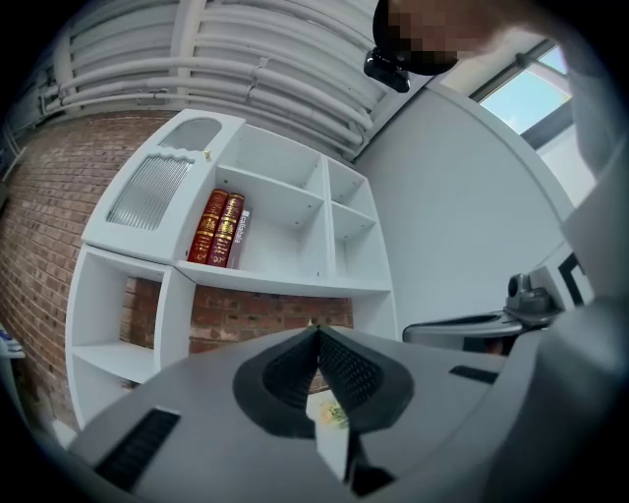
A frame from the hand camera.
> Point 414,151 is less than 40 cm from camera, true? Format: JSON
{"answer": false}
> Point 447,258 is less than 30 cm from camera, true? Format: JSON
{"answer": false}
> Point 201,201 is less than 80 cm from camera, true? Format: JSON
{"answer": true}
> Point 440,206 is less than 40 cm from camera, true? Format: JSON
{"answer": false}
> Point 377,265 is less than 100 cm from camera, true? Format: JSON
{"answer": true}
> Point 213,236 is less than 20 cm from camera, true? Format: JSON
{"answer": false}
